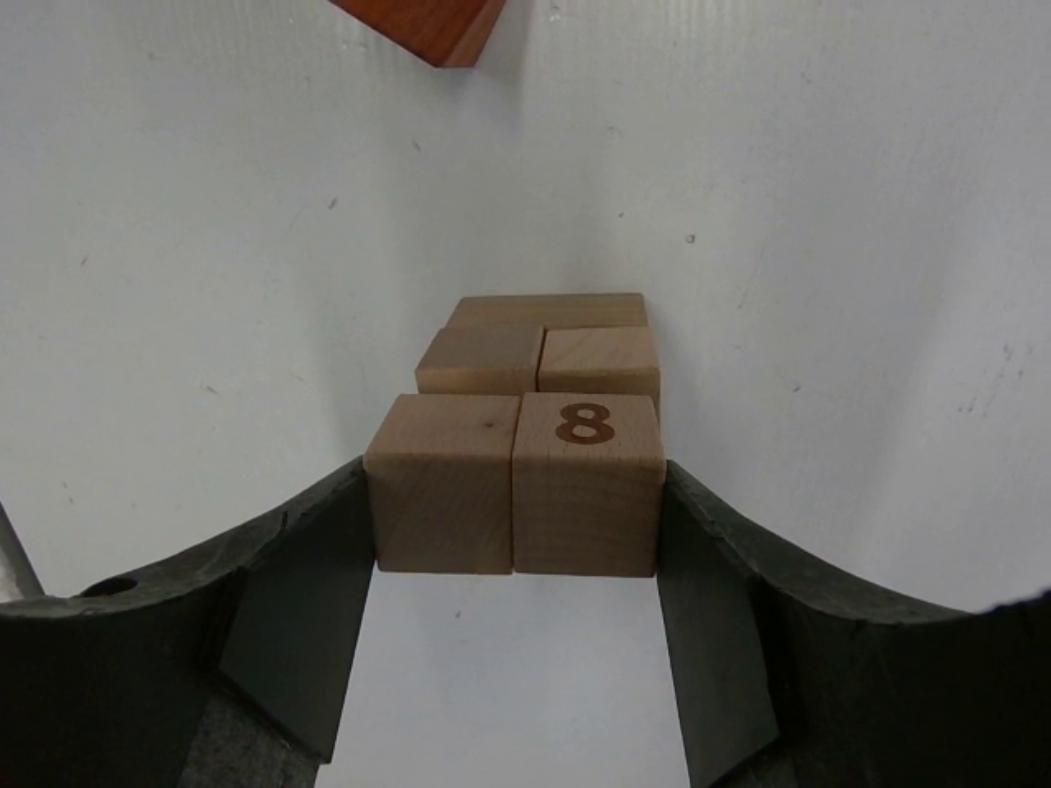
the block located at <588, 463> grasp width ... 29 mm
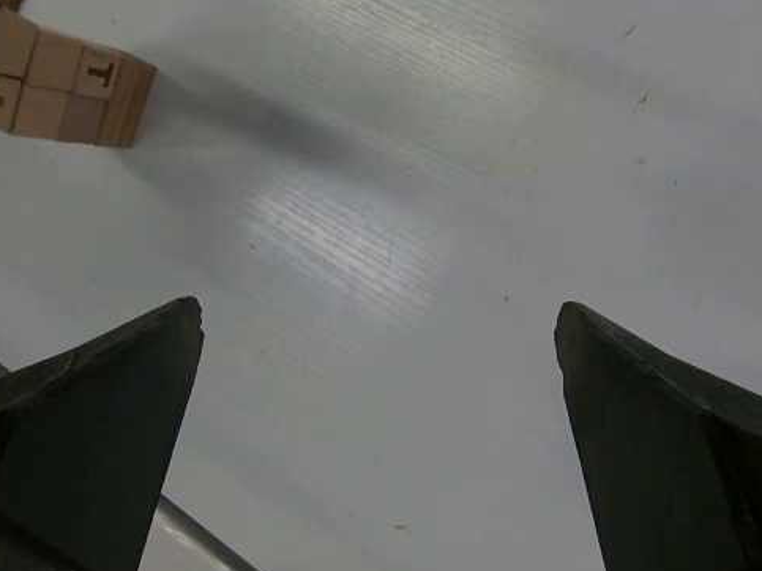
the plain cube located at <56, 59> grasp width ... 26 mm
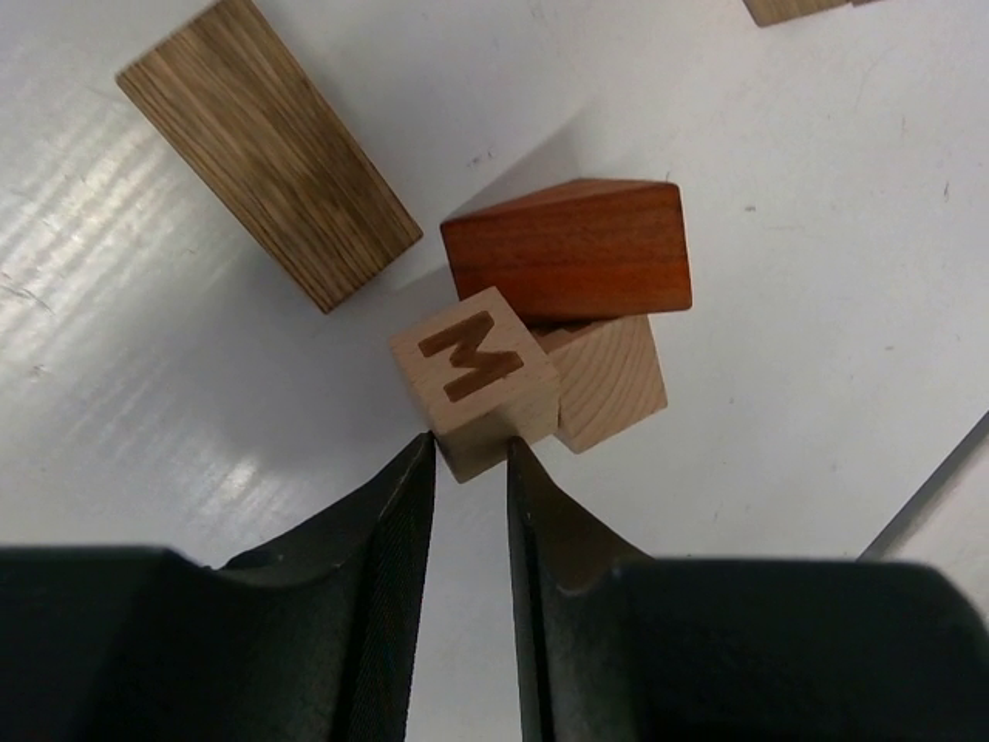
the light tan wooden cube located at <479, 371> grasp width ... 30 mm
